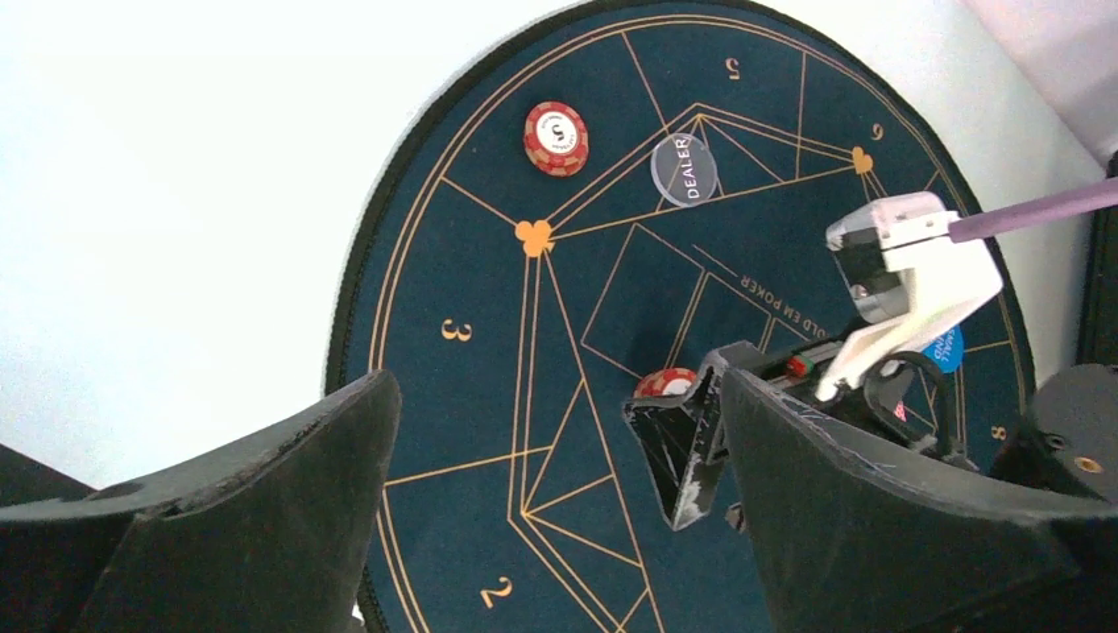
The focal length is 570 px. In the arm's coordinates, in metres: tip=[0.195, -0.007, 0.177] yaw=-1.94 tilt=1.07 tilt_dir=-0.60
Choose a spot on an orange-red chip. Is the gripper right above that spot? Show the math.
Orange-red chip: at (557, 139)
Spot straight below the gripper: (436, 392)
Error right in the image ≈ 0.065 m
Error up in the image ≈ 0.150 m
Image right, in the arm's axes = (cos(yaw), sin(yaw)) = (cos(-1.94), sin(-1.94)) = (-0.361, -0.933)
Image up, in the arm's axes = (-sin(yaw), cos(yaw)) = (0.933, -0.361)
Move = error right × image right + error up × image up = 0.065 × (-0.361, -0.933) + 0.150 × (0.933, -0.361) = (0.116, -0.115) m
Target = tip + move = (0.195, -0.007) + (0.116, -0.115) = (0.311, -0.122) m
Distance to move = √(0.116² + (-0.115)²) = 0.163 m
Lined up (within 0.02 m)? 0.163 ≥ 0.02, so no
